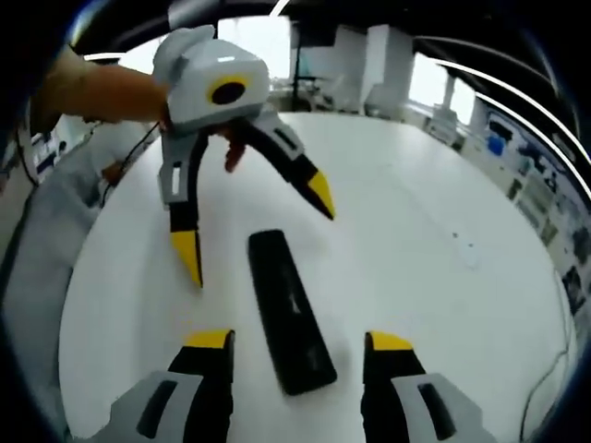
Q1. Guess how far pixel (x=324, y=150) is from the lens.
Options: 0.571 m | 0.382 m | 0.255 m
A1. 0.382 m

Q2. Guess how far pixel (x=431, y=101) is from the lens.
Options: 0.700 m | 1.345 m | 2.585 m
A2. 2.585 m

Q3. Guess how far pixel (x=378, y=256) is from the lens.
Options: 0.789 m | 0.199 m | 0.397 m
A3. 0.199 m

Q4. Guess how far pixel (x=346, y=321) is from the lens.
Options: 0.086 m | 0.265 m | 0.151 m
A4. 0.151 m

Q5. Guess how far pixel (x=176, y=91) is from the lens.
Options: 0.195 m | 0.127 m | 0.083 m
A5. 0.083 m

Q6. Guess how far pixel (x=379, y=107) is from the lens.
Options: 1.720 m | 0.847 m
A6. 1.720 m

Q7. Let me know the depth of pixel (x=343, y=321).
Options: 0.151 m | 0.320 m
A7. 0.151 m

